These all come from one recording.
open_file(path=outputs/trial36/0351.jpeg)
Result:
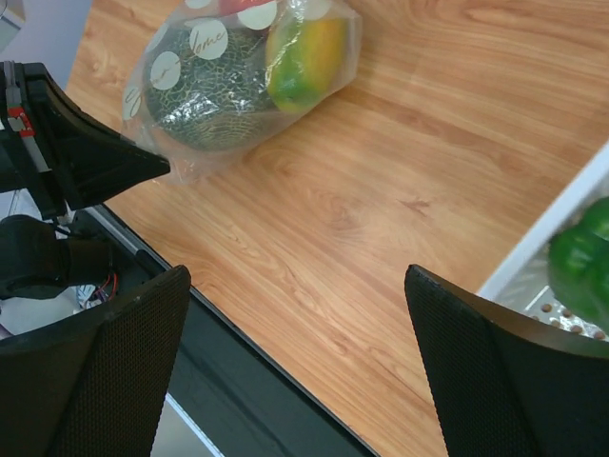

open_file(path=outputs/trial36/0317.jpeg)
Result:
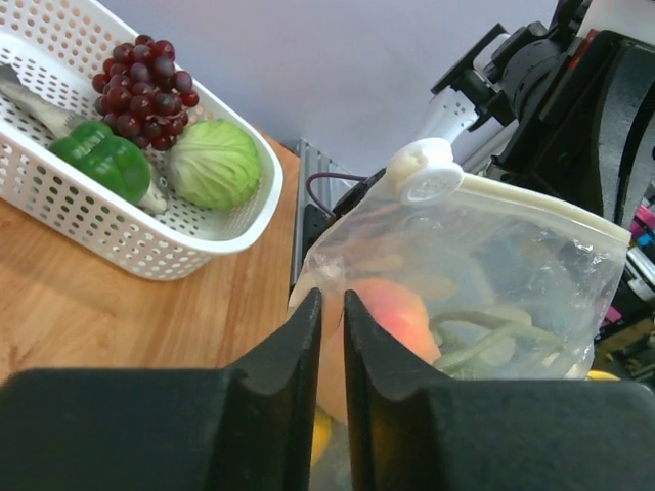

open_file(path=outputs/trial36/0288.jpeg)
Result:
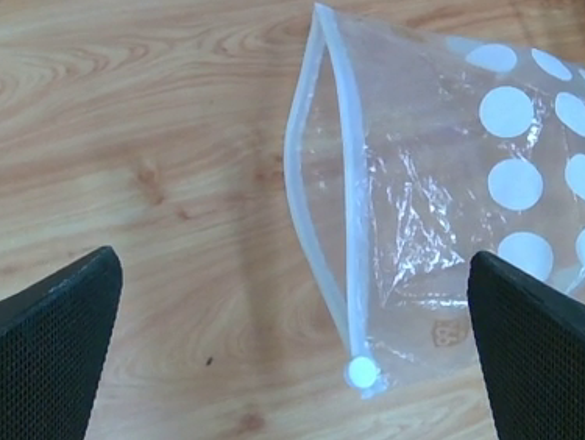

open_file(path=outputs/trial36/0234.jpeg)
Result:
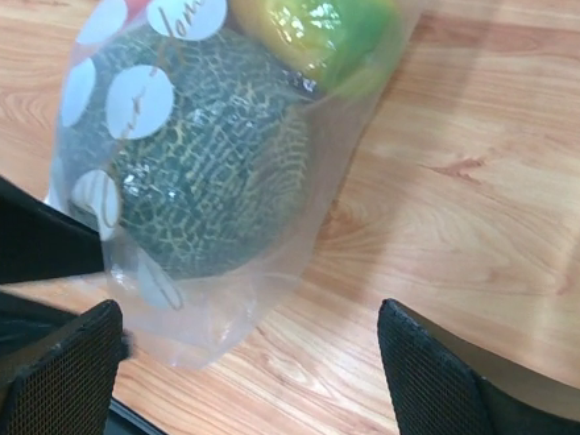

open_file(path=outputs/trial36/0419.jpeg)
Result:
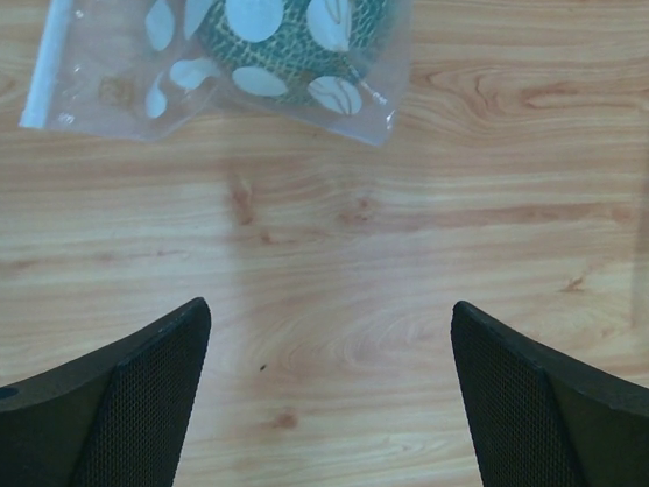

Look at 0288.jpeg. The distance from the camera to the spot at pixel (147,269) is forty centimetres.
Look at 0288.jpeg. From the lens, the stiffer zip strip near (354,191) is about thirty-two centimetres away.
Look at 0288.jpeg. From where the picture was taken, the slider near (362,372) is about thirty-one centimetres away.
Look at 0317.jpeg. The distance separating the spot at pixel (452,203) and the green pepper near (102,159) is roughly twenty-six centimetres.
